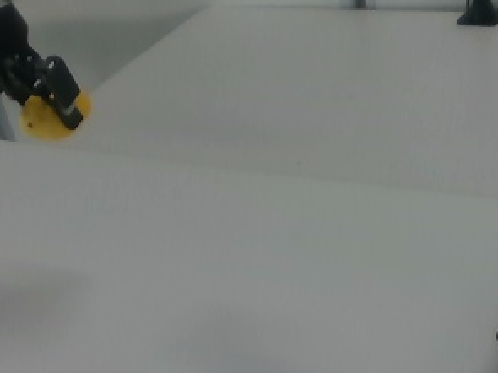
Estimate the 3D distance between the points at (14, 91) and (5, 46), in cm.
10.6
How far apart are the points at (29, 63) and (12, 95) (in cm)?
9.1
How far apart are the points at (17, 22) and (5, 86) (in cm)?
9.6
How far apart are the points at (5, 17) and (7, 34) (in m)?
0.017
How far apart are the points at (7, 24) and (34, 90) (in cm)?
8.3
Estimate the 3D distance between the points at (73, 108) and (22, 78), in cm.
6.9
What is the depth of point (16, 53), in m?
1.077
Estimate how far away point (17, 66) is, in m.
1.098
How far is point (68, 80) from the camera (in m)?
1.106
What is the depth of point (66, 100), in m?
1.114
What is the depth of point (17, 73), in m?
1.104
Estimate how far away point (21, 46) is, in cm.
107.8
